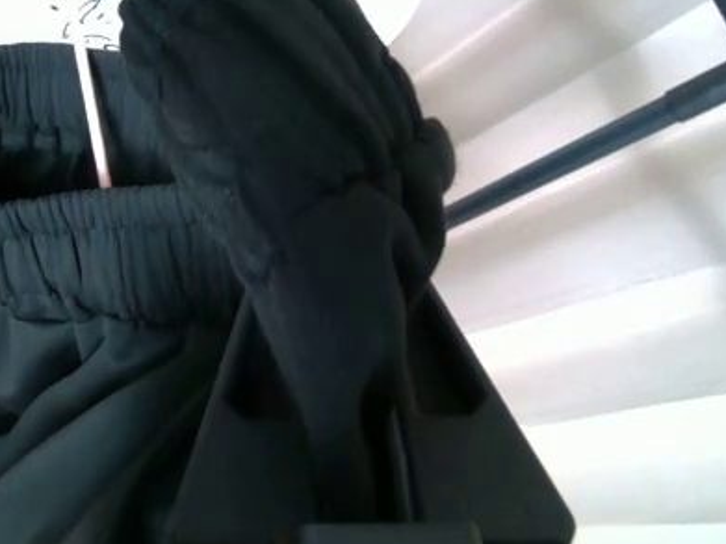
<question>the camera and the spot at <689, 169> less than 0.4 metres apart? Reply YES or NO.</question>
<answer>NO.</answer>
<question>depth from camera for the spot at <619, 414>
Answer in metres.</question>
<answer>0.830 metres.</answer>
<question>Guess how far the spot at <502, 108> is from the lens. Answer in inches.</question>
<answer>27.9 inches.</answer>
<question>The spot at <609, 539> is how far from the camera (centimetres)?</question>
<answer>94.0 centimetres.</answer>
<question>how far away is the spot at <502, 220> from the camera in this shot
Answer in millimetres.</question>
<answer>841 millimetres.</answer>
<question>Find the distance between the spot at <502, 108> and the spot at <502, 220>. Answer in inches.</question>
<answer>7.0 inches.</answer>
